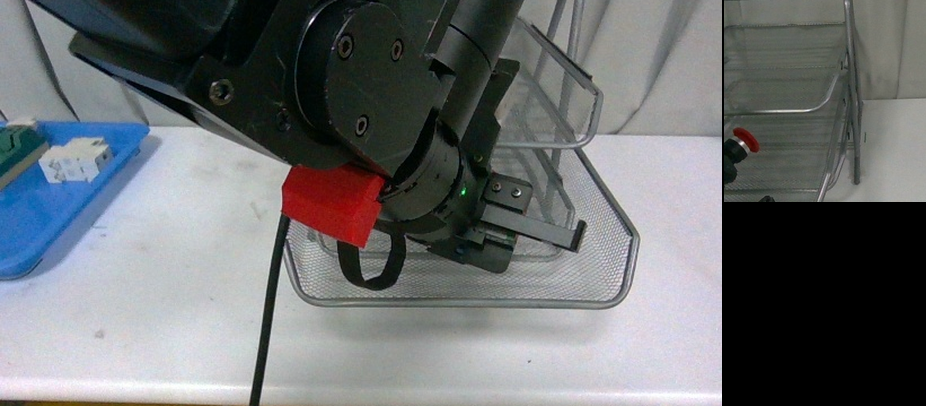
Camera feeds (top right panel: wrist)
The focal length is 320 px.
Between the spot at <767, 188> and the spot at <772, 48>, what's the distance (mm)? 319 mm
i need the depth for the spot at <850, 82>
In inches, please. 18.0 in
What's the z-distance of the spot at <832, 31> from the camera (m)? 0.665 m
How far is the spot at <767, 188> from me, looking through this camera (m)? 0.459 m
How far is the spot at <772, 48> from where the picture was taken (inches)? 26.7 in
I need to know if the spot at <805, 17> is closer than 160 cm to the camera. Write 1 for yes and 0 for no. 1
